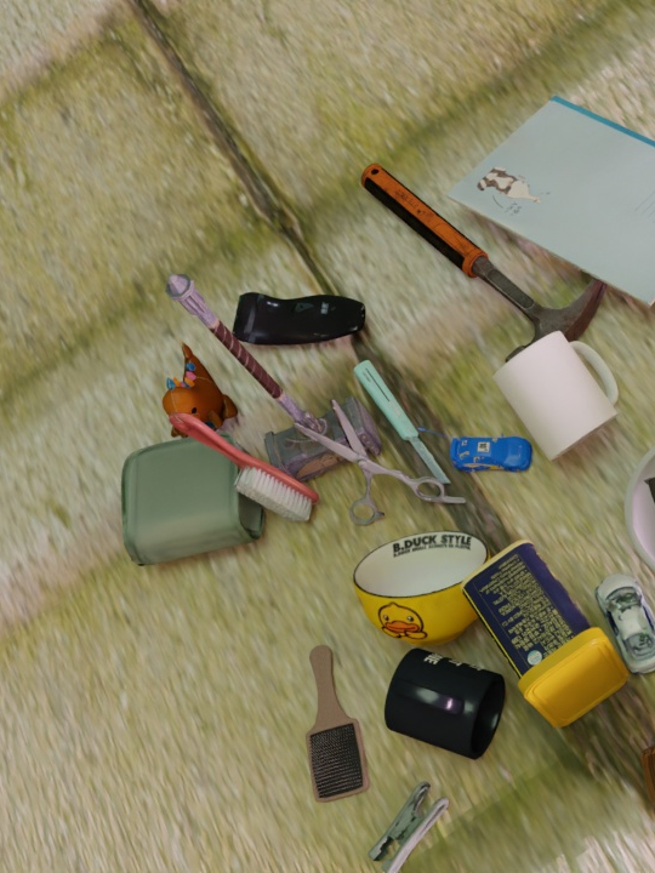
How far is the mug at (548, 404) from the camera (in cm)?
100.0
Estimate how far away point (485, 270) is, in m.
1.103
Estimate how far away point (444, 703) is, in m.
0.866
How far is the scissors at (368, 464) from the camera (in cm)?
99.9
